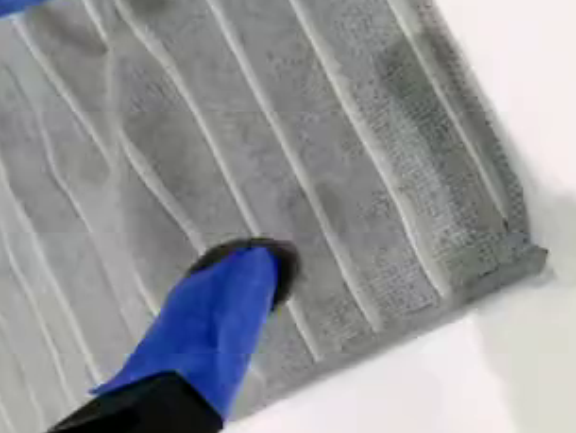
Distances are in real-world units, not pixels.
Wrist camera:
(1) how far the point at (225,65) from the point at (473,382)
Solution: 10.7 cm
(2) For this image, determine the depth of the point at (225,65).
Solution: 23.5 cm
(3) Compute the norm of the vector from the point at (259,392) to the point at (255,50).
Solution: 10.0 cm
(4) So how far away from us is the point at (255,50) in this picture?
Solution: 22.9 cm
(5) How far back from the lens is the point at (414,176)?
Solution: 20.6 cm
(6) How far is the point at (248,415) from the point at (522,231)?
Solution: 11.1 cm
